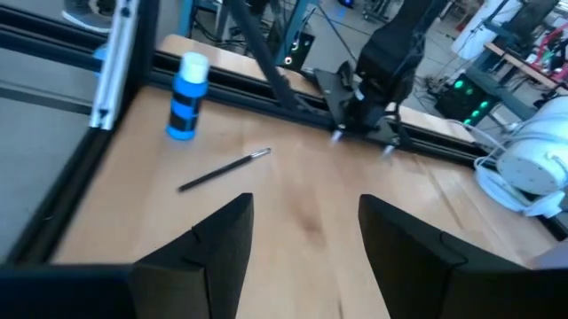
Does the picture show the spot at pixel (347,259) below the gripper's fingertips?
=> Yes
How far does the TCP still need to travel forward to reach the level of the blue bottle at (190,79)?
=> 8.2 inches
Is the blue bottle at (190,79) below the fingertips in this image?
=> No
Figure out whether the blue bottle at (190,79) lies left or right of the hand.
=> Left
